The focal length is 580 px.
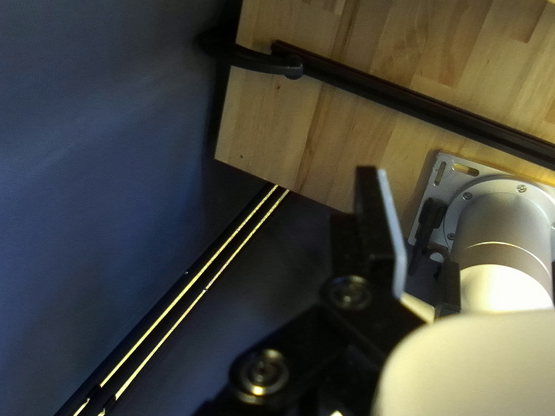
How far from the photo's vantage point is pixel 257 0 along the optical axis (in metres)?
0.603

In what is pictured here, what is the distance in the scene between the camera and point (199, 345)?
2.632 feet

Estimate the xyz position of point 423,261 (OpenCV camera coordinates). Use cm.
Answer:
(17.4, 6.3, 66.4)

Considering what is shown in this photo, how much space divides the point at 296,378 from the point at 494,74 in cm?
52.4

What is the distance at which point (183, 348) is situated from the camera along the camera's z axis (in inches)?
31.15

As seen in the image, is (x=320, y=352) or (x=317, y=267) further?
(x=317, y=267)

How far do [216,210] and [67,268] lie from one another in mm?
349

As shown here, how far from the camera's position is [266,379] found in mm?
91

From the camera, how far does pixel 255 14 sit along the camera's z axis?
0.611 metres

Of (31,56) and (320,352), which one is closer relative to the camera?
(320,352)

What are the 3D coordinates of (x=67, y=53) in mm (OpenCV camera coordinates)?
(-157, -116, 433)

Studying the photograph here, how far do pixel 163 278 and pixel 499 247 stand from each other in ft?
1.559

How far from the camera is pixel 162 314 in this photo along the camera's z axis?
788mm

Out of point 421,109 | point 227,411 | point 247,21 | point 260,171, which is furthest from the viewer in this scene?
point 260,171

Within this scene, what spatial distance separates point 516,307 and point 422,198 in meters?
0.234

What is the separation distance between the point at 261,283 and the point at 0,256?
50.4 centimetres

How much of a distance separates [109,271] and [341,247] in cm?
55.4

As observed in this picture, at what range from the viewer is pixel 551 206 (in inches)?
21.88

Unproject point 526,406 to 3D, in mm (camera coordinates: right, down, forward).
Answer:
(29, 23, 64)

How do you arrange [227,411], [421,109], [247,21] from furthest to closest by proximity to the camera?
[247,21] > [421,109] > [227,411]

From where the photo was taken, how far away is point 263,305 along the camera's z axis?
34.70 inches

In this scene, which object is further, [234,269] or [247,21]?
[234,269]

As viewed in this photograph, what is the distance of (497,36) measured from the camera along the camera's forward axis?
20.71 inches
